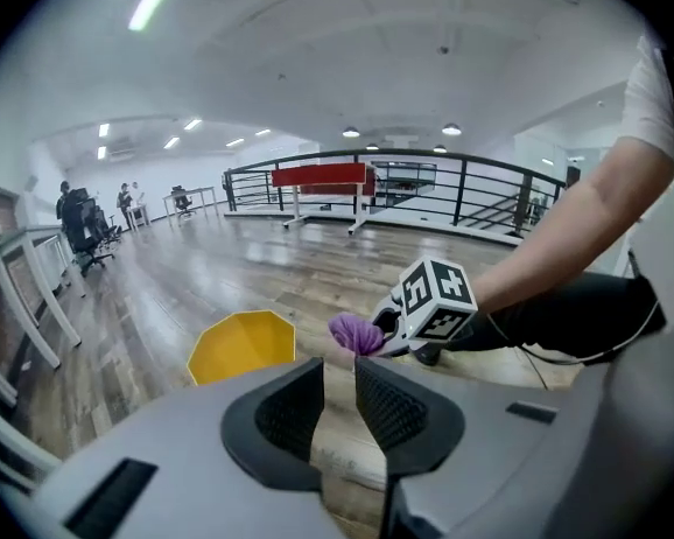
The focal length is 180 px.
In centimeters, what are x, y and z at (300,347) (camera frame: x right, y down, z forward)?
(-14.3, 30.2, 64.2)

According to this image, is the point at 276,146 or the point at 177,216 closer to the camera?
the point at 177,216

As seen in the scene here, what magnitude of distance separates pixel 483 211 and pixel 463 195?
36.3 centimetres

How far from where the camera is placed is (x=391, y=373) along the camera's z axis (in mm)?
85

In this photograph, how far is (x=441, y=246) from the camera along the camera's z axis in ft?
5.322

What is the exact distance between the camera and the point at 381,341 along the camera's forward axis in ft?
0.869

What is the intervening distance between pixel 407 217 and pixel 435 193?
20.84 inches

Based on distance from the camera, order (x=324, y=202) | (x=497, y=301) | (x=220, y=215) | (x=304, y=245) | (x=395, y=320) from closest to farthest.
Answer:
(x=497, y=301) < (x=395, y=320) < (x=304, y=245) < (x=324, y=202) < (x=220, y=215)

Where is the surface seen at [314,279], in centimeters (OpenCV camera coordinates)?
(-14.3, 6.2, 109.4)

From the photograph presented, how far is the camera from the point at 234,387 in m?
0.064

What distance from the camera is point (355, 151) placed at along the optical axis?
213.2 cm

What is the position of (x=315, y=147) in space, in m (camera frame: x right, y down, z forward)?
(-0.675, -3.841, 4.901)

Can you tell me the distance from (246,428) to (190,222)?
486.9 centimetres

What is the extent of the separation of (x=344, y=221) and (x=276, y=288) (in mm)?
1779

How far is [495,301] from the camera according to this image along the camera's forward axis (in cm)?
18.9

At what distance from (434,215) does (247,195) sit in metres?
3.942

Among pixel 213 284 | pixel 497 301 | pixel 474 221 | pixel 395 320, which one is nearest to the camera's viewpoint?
pixel 497 301

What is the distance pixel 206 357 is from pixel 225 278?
94.7cm

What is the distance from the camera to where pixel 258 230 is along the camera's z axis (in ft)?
7.232

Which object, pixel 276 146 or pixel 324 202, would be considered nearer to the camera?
pixel 324 202

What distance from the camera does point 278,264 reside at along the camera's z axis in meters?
1.295

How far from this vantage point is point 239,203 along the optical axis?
11.065 ft

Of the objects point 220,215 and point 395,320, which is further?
point 220,215
